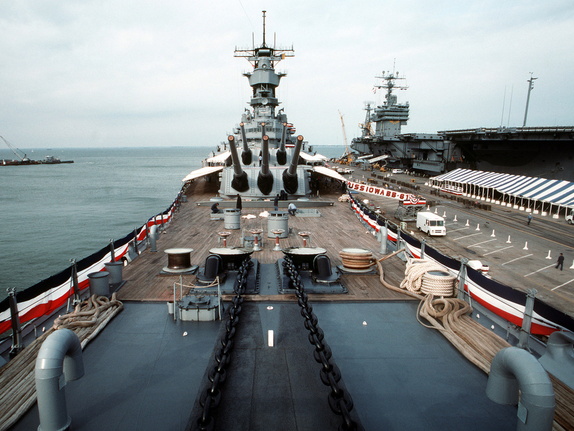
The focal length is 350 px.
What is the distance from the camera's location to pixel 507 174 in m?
35.8

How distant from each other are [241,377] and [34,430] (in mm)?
1797

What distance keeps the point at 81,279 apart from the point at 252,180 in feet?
37.2

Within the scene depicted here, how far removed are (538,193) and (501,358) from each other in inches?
1192

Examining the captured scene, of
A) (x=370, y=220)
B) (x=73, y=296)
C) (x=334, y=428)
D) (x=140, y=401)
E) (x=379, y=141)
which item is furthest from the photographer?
(x=379, y=141)

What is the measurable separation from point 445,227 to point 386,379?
2263cm

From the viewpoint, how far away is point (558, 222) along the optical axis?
80.3ft

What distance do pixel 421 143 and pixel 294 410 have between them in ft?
191

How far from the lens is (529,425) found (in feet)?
7.39

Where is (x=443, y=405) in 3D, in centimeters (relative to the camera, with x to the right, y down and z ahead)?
(150, 182, 337)

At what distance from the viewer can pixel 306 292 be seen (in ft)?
19.9

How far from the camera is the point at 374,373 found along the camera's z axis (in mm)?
3873

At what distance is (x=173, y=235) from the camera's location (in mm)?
11279

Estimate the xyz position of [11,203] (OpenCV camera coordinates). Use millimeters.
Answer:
(-30797, -1327, 38031)

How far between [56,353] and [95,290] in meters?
3.32

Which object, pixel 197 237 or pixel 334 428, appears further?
pixel 197 237

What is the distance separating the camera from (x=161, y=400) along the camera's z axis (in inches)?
132

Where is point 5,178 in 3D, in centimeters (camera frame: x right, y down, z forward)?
(-5502, -719, 6641)

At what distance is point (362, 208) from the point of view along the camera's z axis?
14.2 meters

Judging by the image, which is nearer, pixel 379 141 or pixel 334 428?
pixel 334 428

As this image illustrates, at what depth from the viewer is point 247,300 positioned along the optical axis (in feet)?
18.2

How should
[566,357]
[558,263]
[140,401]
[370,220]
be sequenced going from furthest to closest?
[558,263] → [370,220] → [566,357] → [140,401]

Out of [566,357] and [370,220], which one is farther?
[370,220]
